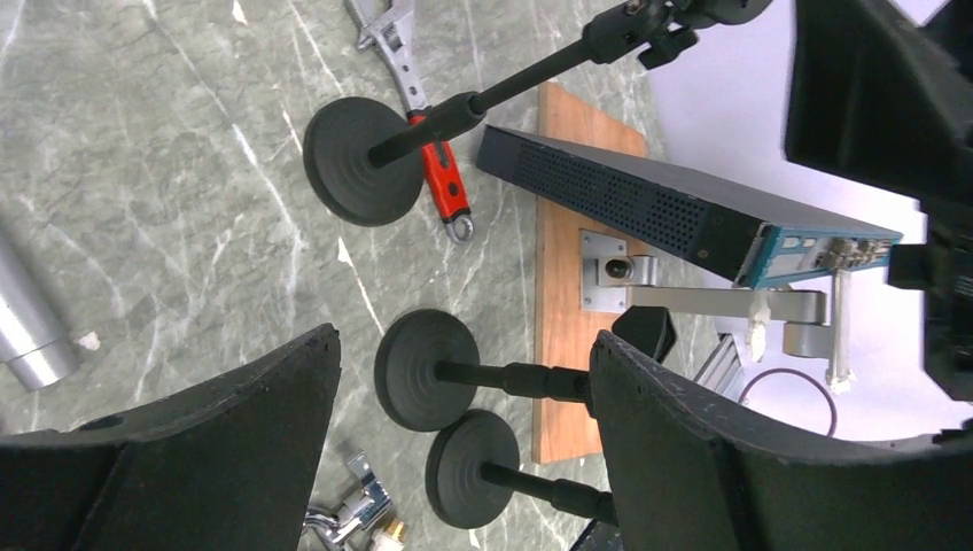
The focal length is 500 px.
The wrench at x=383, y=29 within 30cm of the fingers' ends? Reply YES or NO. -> NO
